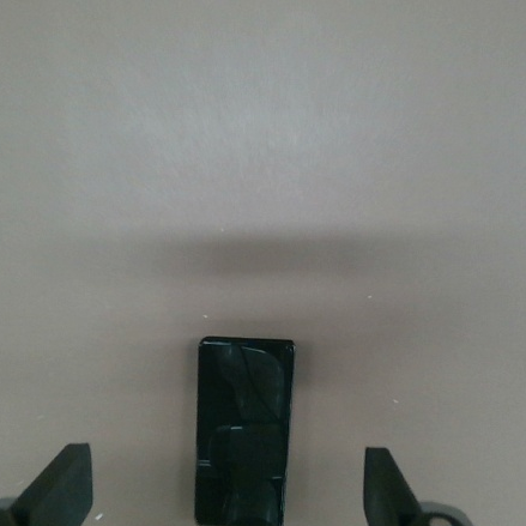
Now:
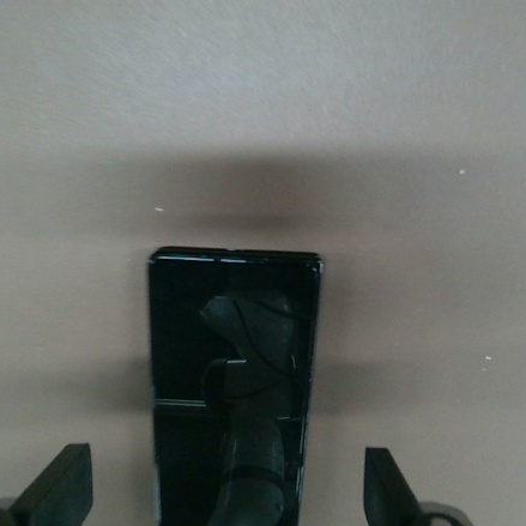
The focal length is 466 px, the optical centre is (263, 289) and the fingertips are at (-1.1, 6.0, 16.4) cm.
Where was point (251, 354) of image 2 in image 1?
[253, 397]
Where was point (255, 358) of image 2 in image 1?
[256, 400]
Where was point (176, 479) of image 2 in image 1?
[207, 478]
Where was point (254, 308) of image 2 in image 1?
[254, 353]
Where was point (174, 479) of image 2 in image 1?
[206, 478]
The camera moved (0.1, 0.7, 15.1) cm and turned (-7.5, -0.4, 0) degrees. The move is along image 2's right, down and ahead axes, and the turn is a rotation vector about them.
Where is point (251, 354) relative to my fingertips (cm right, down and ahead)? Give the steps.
In image 1: (253, 397)
Lens distortion: small, but there's too little parallax to triangulate reliably
Estimated depth: about 19.7 cm
Right of the camera = (x - centre x) * depth / focal length = (251 - 263) * 19.7 / 466 = -0.5 cm
Down from the camera = (y - centre y) * depth / focal length = (354 - 289) * 19.7 / 466 = 2.7 cm
Offset = (right, down, depth) - fingertips = (-0.5, 2.7, 19.7) - (-1.1, 6.0, 16.4) = (0.6, -3.3, 3.3) cm
If I closed now, would that point be between the fingertips? no
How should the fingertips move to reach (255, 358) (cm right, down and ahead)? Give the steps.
In image 1: (256, 400)
Lens distortion: small
Corrected for the turn = (256, 400) rotated by (7.5, 0.4, 0) degrees = (259, 337)
Parallax in y = 337 - 358 = -21 px
Pixels from centre = 337 - 289 = 48 px
Depth = (focal length * move down - pixels from centre * move ahead) / parallax = (466 * 0.7 - 48 * 15.1) / (-21) = (326.2 - 724.8) / (-21) = -398.6 / (-21) = 19.0 cm
Right of the camera = (x - centre x) * depth / focal length = (255 - 263) * 19.0 / 466 = -0.3 cm
Down from the camera = (y - centre y) * depth / focal length = (358 - 289) * 19.0 / 466 = 2.8 cm
Offset = (right, down, depth) - fingertips = (-0.3, 2.8, 19.0) - (-1.1, 6.0, 16.4) = (0.8, -3.2, 2.6) cm
If I closed now, would that point be between the fingertips? no
